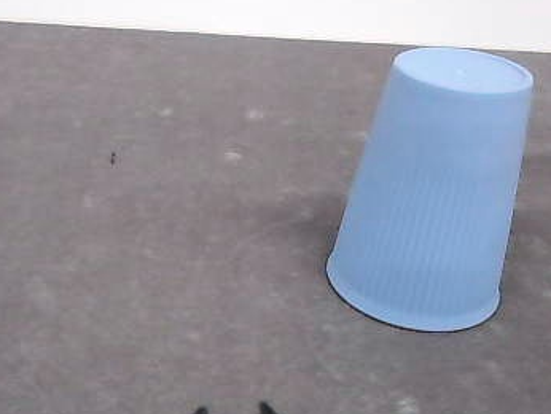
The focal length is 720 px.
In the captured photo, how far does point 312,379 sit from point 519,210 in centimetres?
21.1

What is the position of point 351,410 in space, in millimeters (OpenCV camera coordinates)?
(30, 81, 284)

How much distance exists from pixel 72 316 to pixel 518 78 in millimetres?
215

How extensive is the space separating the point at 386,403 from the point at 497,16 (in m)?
0.542

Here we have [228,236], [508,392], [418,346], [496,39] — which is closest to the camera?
[508,392]

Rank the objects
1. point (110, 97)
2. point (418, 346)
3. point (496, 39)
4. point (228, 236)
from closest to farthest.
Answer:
point (418, 346)
point (228, 236)
point (110, 97)
point (496, 39)

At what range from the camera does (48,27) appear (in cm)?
68.8

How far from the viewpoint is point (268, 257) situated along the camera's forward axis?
37.6 cm

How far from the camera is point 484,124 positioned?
29.7cm

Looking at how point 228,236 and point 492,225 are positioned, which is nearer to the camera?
point 492,225

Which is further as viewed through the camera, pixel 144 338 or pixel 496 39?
pixel 496 39

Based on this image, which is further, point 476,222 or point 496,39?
point 496,39

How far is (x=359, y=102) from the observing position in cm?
58.3

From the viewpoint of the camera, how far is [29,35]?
65.9 cm

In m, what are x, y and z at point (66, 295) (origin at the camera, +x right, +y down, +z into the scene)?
(-0.098, 0.041, 0.330)

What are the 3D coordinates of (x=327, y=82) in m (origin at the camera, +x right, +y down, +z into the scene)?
(0.043, -0.104, 0.619)

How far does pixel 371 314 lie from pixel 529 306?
3.22 inches

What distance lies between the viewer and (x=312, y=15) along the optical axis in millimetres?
718

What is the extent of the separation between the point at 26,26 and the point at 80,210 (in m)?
0.355

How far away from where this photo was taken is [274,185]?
44.6 cm

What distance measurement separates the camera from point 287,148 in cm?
49.6

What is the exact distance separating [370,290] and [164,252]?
0.108 metres

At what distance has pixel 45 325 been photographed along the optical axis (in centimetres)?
31.0
